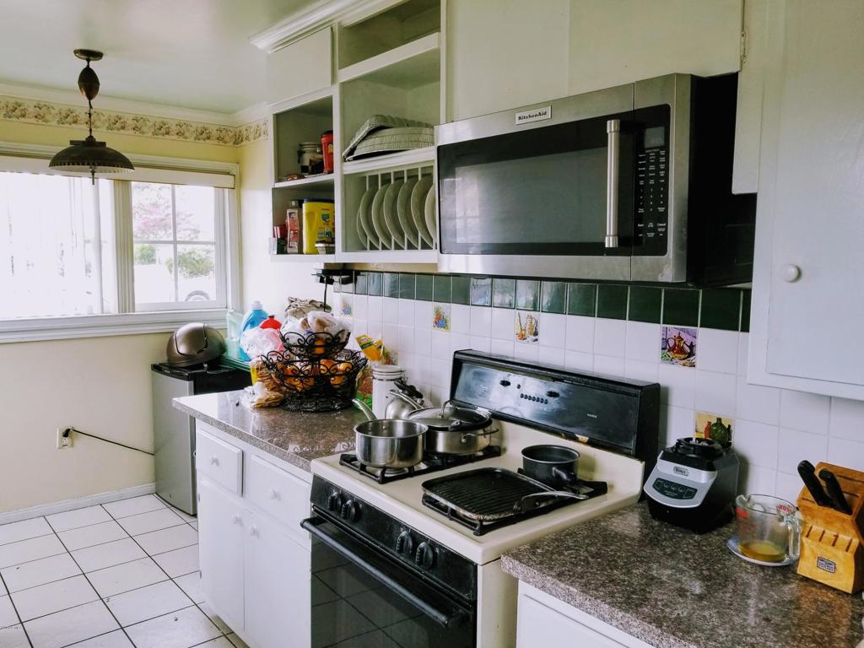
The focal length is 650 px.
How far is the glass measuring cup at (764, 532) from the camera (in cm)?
142.5
